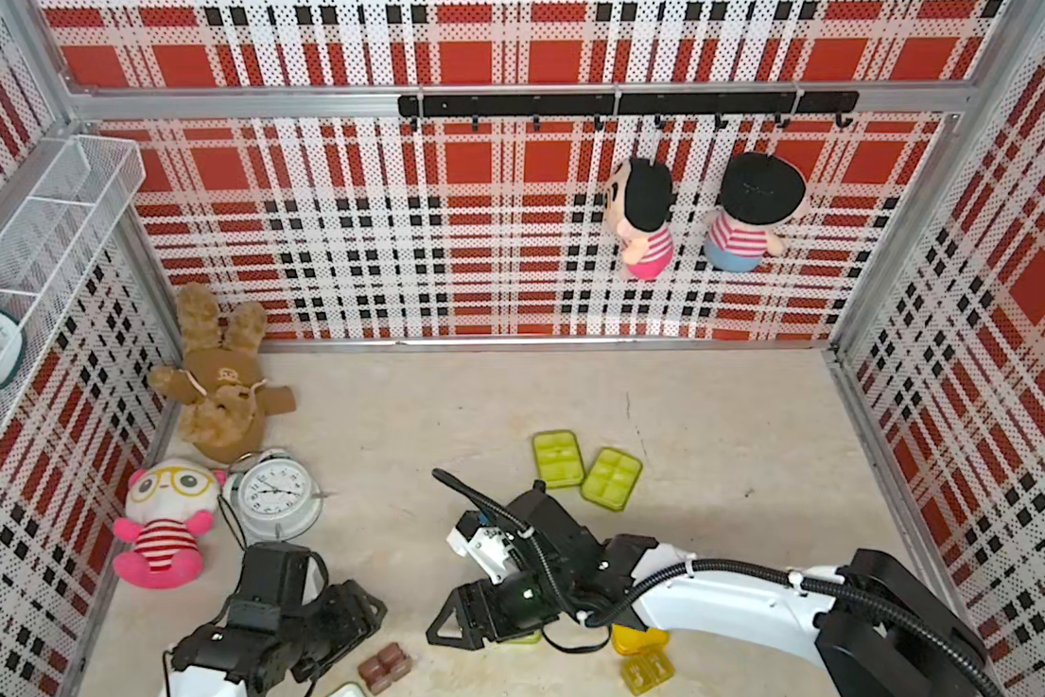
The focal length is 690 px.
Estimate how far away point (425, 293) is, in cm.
122.1
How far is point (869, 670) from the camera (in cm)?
44.7
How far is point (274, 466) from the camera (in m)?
1.02
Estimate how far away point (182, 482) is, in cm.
96.5
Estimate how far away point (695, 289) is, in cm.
121.9
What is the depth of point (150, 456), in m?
1.15
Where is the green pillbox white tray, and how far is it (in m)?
(609, 482), 1.033 m
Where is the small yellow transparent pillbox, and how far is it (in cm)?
(641, 674), 85.1 cm
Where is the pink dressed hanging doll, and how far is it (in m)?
(640, 199), 0.990 m
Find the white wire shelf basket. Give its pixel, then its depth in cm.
(27, 272), 78.9 cm
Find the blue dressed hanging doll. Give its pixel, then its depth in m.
(758, 191), 0.939 m
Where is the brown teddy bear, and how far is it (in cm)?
(221, 386), 104.3 cm
